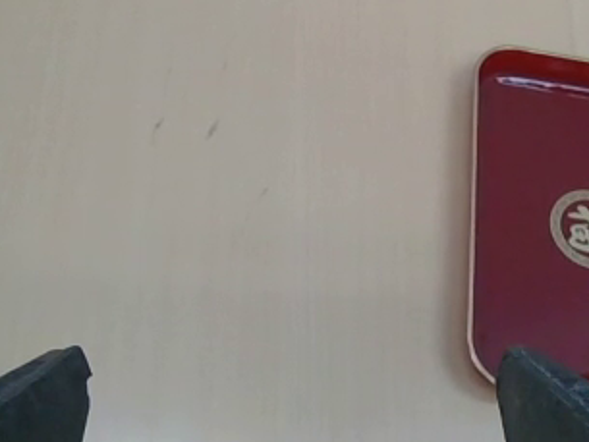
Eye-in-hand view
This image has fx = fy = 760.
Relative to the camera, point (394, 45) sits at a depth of 52.2 cm.
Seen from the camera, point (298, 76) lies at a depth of 50.2 cm.
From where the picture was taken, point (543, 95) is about 51.6 cm away.
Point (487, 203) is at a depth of 47.3 cm.
